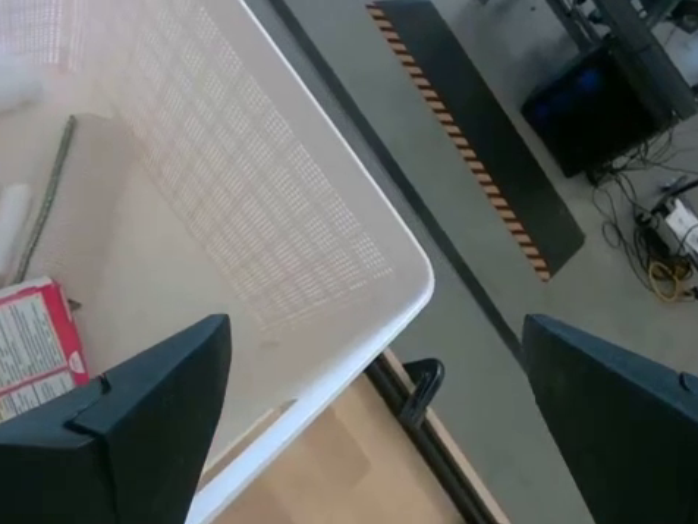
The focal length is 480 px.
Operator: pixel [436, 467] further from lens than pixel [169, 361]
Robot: Yep.
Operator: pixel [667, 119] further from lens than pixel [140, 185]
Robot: Yep.
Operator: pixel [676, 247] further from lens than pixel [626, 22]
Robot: Yep.
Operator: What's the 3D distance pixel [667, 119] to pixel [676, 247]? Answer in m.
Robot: 0.8 meters.
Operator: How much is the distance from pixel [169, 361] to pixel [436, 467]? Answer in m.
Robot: 0.5 meters.
